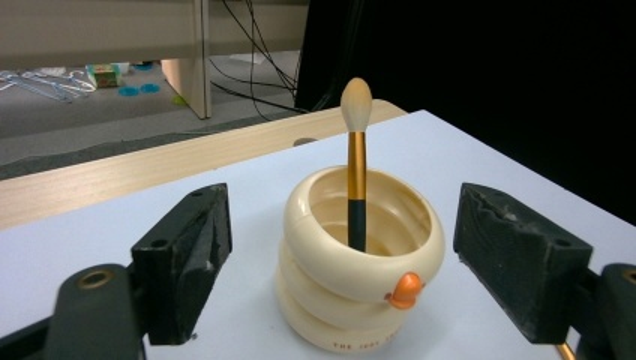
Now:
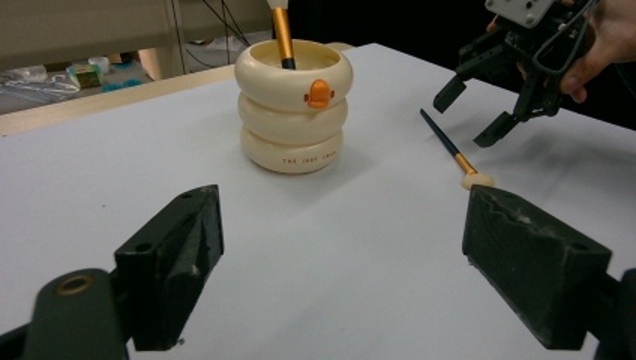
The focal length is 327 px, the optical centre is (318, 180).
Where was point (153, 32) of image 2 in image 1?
[178, 43]
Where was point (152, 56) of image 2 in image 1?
[173, 63]
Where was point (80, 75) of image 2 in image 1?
[98, 75]
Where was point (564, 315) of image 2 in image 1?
on the gripper
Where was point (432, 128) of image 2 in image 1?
hidden
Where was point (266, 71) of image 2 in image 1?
[333, 252]
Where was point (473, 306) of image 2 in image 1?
out of view
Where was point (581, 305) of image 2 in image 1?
on the gripper
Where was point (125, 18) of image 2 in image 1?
[150, 27]
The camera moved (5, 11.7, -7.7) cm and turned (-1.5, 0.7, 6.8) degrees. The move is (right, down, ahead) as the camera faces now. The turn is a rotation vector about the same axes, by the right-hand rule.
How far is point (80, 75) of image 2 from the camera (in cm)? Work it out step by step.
In image 1: (98, 75)
Lens distortion: small
Corrected for the turn = (98, 75) rotated by (1.5, -0.7, -6.8) degrees = (79, 92)
Shift in y = 92 - 75 = 17 px
Pixels from centre = 92 - 180 = -88 px
Depth = (focal length · move down - pixels from centre · move ahead) / shift = (327 · 11.7 - (-88) · (-7.7)) / 17 = (3825.9 - 677.6) / 17 = 3148.3 / 17 = 185.2 cm
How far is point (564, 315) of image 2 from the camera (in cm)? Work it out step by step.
In image 1: it moves with the camera, so can't triangulate
Depth ≈ 6.6 cm
